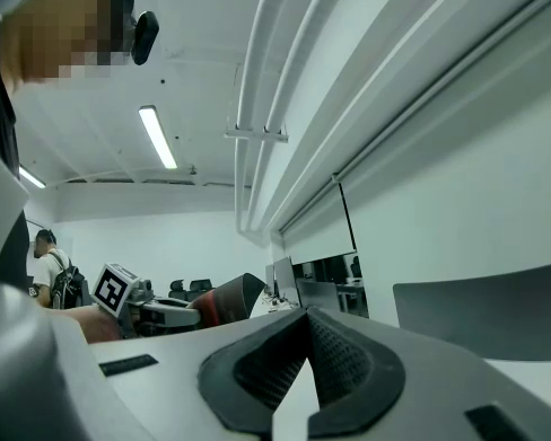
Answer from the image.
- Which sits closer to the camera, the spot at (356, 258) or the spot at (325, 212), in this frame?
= spot at (356, 258)
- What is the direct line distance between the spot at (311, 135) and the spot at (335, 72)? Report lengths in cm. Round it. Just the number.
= 47
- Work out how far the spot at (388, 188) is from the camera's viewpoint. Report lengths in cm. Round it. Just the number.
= 80
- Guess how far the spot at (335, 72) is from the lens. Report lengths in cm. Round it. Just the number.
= 70
